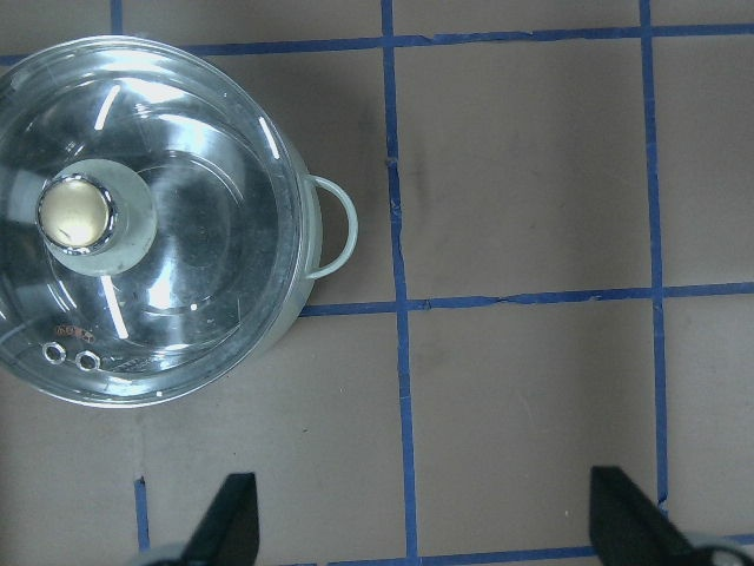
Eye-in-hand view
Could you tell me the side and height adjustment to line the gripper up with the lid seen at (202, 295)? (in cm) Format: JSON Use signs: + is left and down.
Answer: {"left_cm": 15.3, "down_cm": -1.8}
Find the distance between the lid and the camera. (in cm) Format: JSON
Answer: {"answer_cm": 43.3}
